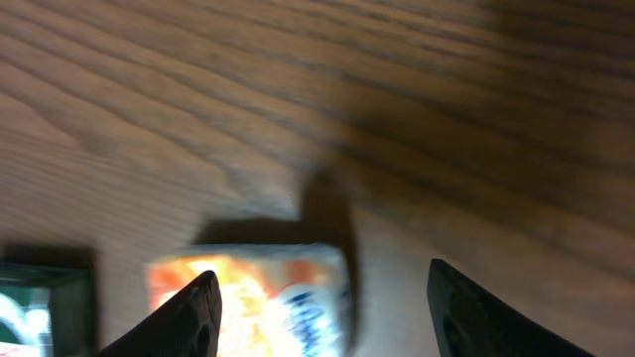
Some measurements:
Of the pair pixel 83,151 and pixel 480,213, the one farther out is pixel 83,151.
From the look of it, pixel 465,116 is twelve centimetres from the camera.
distance from pixel 446,199 to pixel 281,203 is roughly seven centimetres
